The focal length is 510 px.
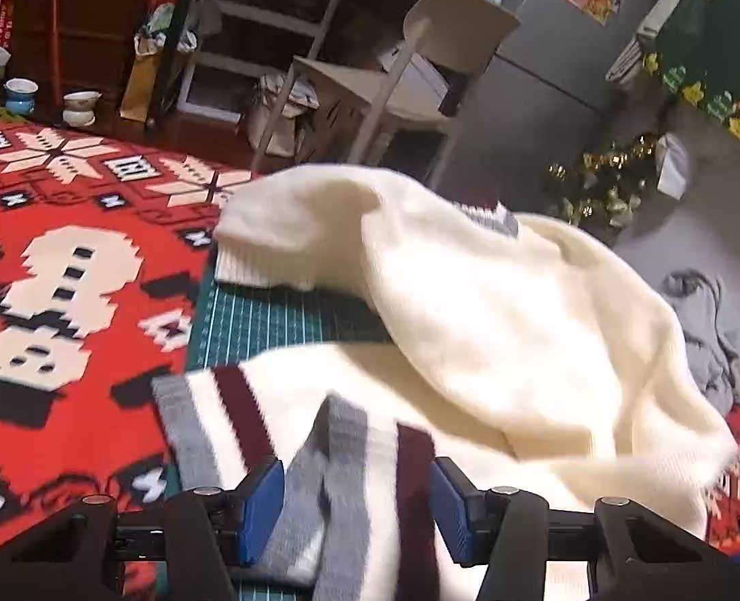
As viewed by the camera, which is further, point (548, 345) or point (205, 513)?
point (548, 345)

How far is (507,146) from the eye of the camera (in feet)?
5.46

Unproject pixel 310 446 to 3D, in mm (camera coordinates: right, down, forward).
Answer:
(-23, 56, 189)

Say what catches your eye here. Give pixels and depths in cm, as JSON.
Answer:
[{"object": "green gridded cutting mat", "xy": [258, 319], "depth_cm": 26.7}, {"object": "cream ribbed-knit sweater", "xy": [496, 319], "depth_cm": 25.3}]

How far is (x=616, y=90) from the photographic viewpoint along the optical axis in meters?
1.53

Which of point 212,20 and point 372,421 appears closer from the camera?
point 372,421

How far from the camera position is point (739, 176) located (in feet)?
3.72

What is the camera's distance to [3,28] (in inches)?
48.48

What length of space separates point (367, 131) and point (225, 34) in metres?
0.99

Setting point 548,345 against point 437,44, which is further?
point 437,44

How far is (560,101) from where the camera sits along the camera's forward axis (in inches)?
61.76

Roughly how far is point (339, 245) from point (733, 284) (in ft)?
4.41

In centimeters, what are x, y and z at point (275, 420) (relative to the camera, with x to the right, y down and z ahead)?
(-4.0, 5.1, 20.8)

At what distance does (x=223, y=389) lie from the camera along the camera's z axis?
0.685 feet

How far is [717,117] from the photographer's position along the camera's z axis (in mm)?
1060

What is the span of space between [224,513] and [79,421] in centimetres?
11.9

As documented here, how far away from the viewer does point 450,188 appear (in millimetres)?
1751

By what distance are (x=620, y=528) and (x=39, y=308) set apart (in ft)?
0.82
